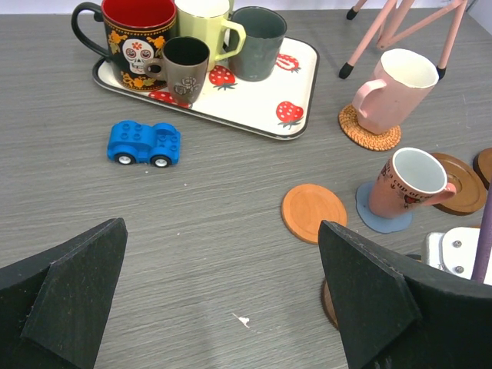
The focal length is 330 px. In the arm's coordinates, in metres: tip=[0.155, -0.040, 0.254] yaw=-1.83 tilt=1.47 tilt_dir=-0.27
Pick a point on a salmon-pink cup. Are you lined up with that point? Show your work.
Salmon-pink cup: pixel (411, 186)
Spot straight below the gripper: (194, 333)
Error right in the image ≈ 0.239 m
Error up in the image ≈ 0.148 m
Image right, in the arm's axes = (cos(yaw), sin(yaw)) = (cos(-1.83), sin(-1.83)) = (-0.256, -0.967)
Image up, in the arm's axes = (-sin(yaw), cos(yaw)) = (0.967, -0.256)
Move = error right · image right + error up · image up = 0.239 · (-0.256, -0.967) + 0.148 · (0.967, -0.256) = (0.082, -0.269) m
New position = tip + move = (0.155, -0.040) + (0.082, -0.269) = (0.237, -0.309) m
Distance to move = √(0.082² + (-0.269)²) = 0.281 m
Lined up (within 0.02 m)? 0.281 ≥ 0.02, so no
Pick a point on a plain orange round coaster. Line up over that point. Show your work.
Plain orange round coaster: pixel (312, 205)
Spot straight below the gripper: (194, 333)
Error right in the image ≈ 0.151 m
Error up in the image ≈ 0.164 m
Image right, in the arm's axes = (cos(yaw), sin(yaw)) = (cos(-1.83), sin(-1.83)) = (-0.256, -0.967)
Image up, in the arm's axes = (-sin(yaw), cos(yaw)) = (0.967, -0.256)
Move = error right · image right + error up · image up = 0.151 · (-0.256, -0.967) + 0.164 · (0.967, -0.256) = (0.120, -0.188) m
New position = tip + move = (0.155, -0.040) + (0.120, -0.188) = (0.275, -0.228) m
Distance to move = √(0.120² + (-0.188)²) = 0.223 m
Lined up before the move (within 0.02 m)? 0.223 ≥ 0.02, so no
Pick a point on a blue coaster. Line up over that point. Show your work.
Blue coaster: pixel (382, 224)
Spot straight below the gripper: (194, 333)
Error right in the image ≈ 0.249 m
Error up in the image ≈ 0.144 m
Image right, in the arm's axes = (cos(yaw), sin(yaw)) = (cos(-1.83), sin(-1.83)) = (-0.256, -0.967)
Image up, in the arm's axes = (-sin(yaw), cos(yaw)) = (0.967, -0.256)
Move = error right · image right + error up · image up = 0.249 · (-0.256, -0.967) + 0.144 · (0.967, -0.256) = (0.076, -0.278) m
New position = tip + move = (0.155, -0.040) + (0.076, -0.278) = (0.231, -0.318) m
Distance to move = √(0.076² + (-0.278)²) = 0.288 m
Lined up before the move (within 0.02 m)? 0.288 ≥ 0.02, so no
